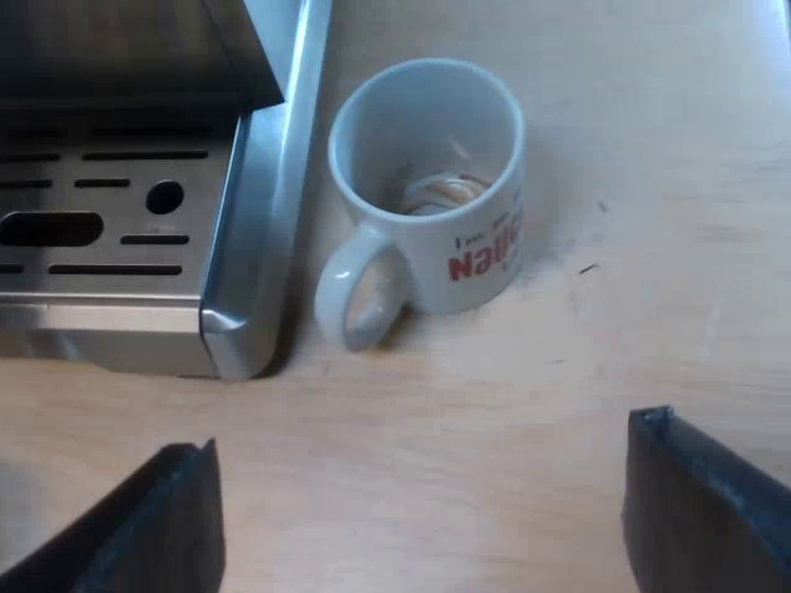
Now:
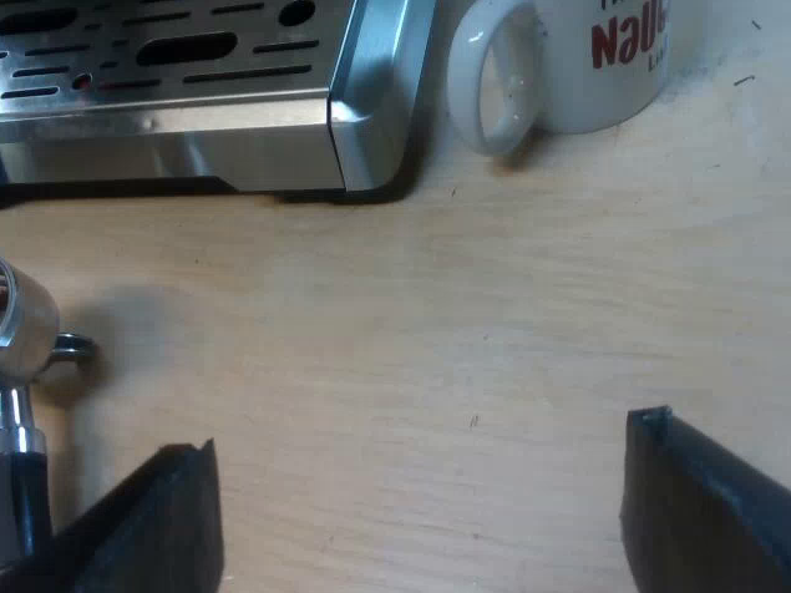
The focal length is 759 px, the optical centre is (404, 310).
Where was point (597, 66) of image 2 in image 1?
[455, 279]
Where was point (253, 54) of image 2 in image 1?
[121, 244]
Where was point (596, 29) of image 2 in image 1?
[452, 260]
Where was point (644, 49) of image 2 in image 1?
[498, 261]
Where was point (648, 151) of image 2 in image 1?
[502, 339]
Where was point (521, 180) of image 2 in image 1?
[389, 361]
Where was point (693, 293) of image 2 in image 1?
[537, 494]
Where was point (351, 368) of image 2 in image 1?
[231, 563]
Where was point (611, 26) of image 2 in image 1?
[466, 257]
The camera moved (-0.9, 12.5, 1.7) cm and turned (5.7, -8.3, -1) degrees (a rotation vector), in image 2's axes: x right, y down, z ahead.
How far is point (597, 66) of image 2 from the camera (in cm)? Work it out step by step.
Same point in image 1: (455, 279)
Lens distortion: small
Corrected for the turn = (455, 279) rotated by (-5.7, 8.3, 1) degrees = (567, 357)
Shift in y = 357 - 66 = 291 px
Pixels from centre = 357 - 310 = 47 px
Depth = (focal length * move down - pixels from centre * move ahead) / shift = (759 * 12.5 - 47 * 1.7) / 291 = (9487.5 - 79.9) / 291 = 9407.6 / 291 = 32.3 cm
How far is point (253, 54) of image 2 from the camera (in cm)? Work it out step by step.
Same point in image 1: (121, 244)
Lens distortion: small
Corrected for the turn = (121, 244) rotated by (-5.7, 8.3, 1) degrees = (242, 317)
Shift in y = 317 - 54 = 263 px
Pixels from centre = 317 - 310 = 7 px
Depth = (focal length * move down - pixels from centre * move ahead) / shift = (759 * 12.5 - 7 * 1.7) / 263 = (9487.5 - 11.9) / 263 = 9475.6 / 263 = 36.0 cm
